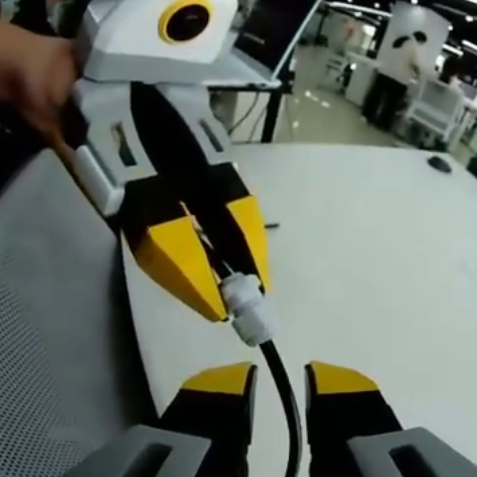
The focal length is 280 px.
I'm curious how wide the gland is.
1.6 centimetres
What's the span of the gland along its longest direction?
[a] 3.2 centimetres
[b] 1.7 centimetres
a
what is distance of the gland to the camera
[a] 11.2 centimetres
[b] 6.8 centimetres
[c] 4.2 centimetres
a
